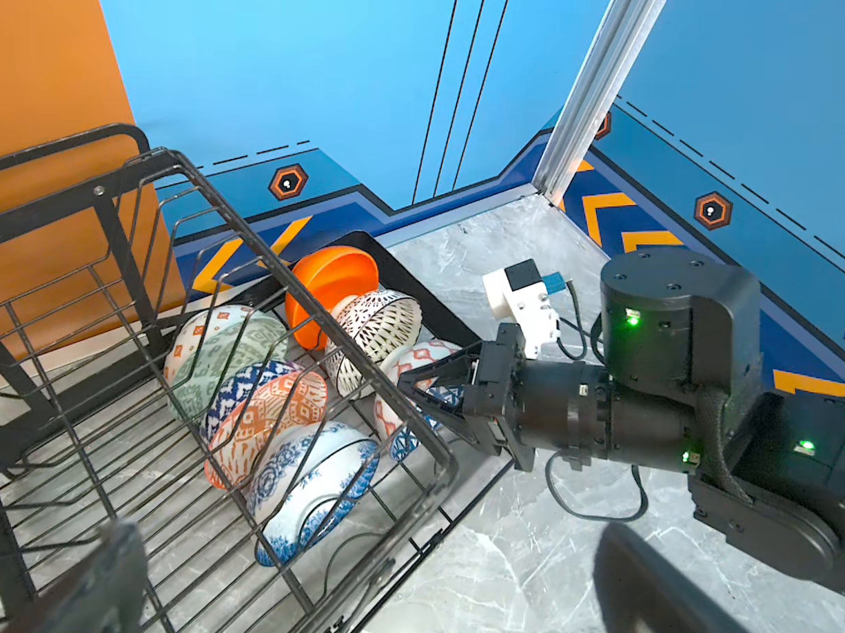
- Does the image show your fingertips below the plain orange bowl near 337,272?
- Yes
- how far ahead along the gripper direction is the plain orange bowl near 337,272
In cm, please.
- 37.1 cm
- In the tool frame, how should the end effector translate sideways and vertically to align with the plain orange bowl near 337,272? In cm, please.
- Left: 3.2 cm, then down: 11.3 cm
